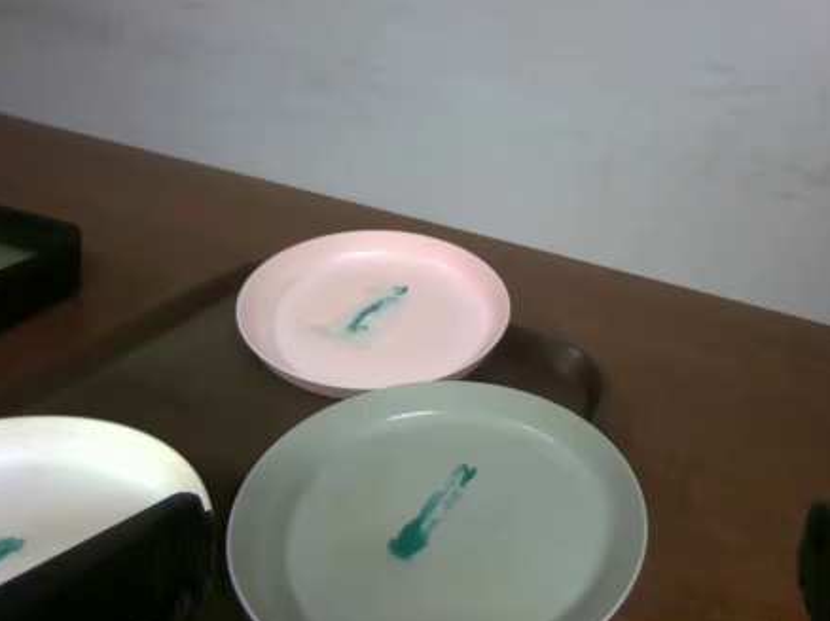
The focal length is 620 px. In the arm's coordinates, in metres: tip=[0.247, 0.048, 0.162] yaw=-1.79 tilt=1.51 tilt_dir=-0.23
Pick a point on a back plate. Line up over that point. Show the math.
Back plate: pixel (376, 315)
Spot straight below the gripper: below the picture
Offset right in the picture: about -0.073 m
Offset up in the picture: about 0.328 m
Picture right, in the arm's axes = (cos(yaw), sin(yaw)) = (cos(-1.79), sin(-1.79)) = (-0.217, -0.976)
Picture up, in the arm's axes = (-sin(yaw), cos(yaw)) = (0.976, -0.217)
Move = offset right * picture right + offset up * picture up = -0.073 * (-0.217, -0.976) + 0.328 * (0.976, -0.217) = (0.336, 0.000) m
Target = tip + move = (0.247, 0.048) + (0.336, 0.000) = (0.583, 0.048) m
Length of the move = sqrt(0.336^2 + 0.000^2) = 0.336 m
Already lined up (within 0.02 m)? 0.336 >= 0.02, so no
